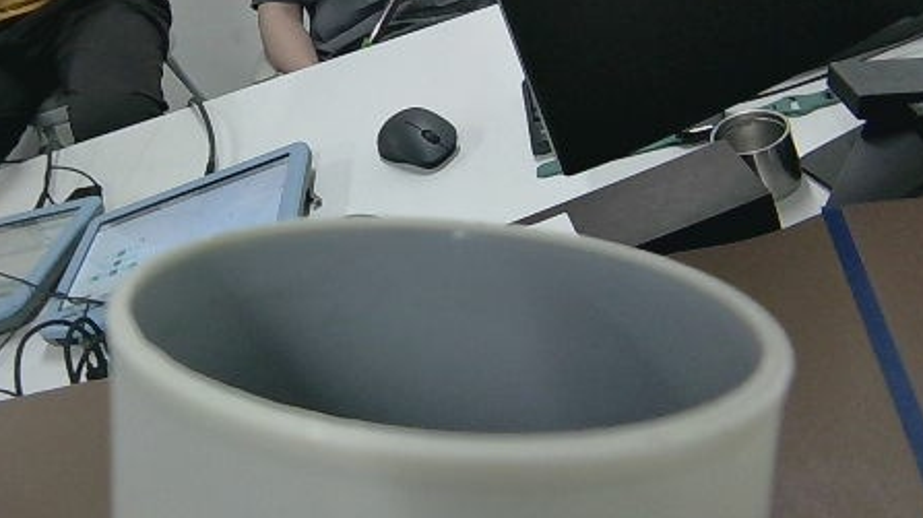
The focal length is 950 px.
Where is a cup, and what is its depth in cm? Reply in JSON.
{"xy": [453, 411], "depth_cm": 15.7}
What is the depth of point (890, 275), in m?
0.498
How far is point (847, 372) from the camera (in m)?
0.463
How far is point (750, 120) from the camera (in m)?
0.751
